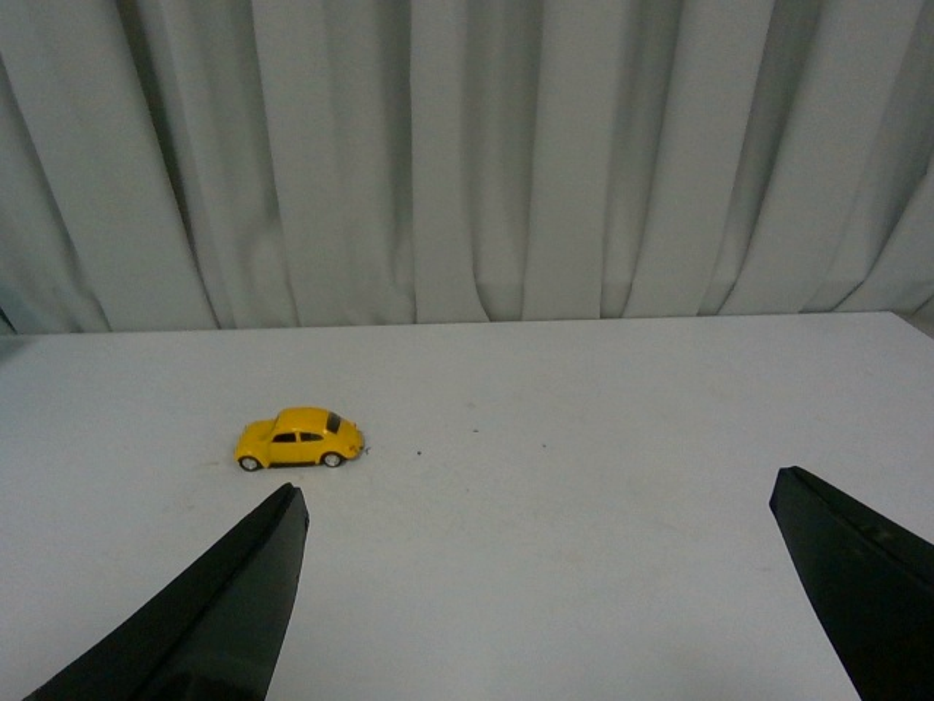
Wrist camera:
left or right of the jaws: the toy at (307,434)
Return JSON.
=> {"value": "left"}
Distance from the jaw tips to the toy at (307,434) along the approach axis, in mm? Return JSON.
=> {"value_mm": 279}
